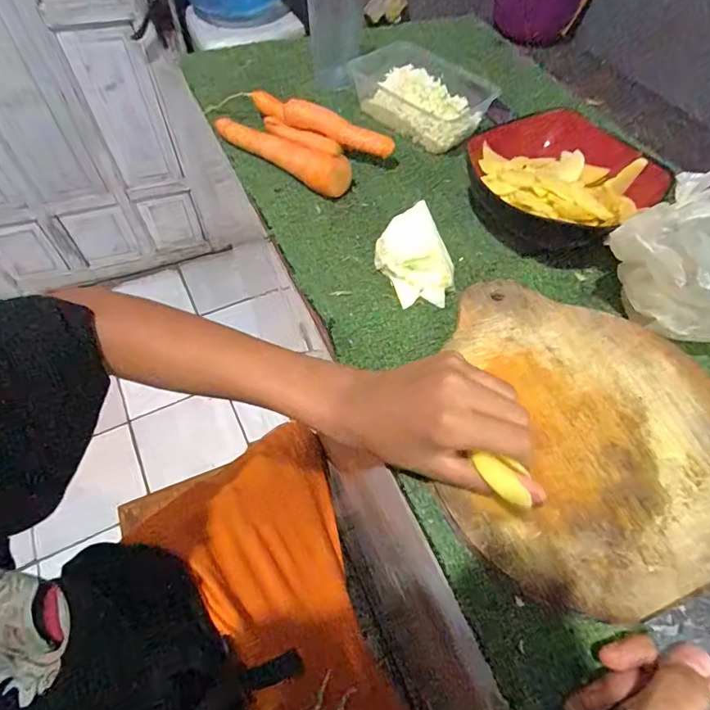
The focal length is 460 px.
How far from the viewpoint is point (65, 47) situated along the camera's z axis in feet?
3.771

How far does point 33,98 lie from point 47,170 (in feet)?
0.686

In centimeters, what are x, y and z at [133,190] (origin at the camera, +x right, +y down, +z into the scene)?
(-71.7, -53.3, 150.2)

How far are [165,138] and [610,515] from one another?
1.548 m

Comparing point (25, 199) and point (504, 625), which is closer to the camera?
point (504, 625)

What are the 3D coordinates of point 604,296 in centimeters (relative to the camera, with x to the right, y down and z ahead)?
(23.6, -5.5, 42.5)

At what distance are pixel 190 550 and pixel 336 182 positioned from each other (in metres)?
0.416

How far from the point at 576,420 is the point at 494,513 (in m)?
0.099

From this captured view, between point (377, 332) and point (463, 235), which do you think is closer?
point (377, 332)

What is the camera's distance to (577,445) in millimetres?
321

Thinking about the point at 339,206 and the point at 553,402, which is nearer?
the point at 553,402

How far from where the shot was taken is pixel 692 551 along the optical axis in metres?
0.280

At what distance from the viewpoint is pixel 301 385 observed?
333 millimetres

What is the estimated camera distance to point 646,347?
365 millimetres

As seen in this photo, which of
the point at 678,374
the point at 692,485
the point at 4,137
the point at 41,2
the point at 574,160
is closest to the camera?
the point at 692,485

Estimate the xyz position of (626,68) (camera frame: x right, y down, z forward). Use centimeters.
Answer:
(39.8, -42.1, 65.9)

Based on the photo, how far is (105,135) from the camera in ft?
4.498

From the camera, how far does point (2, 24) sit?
1.094m

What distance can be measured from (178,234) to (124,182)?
253 millimetres

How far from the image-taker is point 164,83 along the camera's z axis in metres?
1.283

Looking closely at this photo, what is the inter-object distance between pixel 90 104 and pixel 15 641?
145.6 centimetres

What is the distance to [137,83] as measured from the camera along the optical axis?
126.3 centimetres

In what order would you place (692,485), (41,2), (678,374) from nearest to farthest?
(692,485)
(678,374)
(41,2)
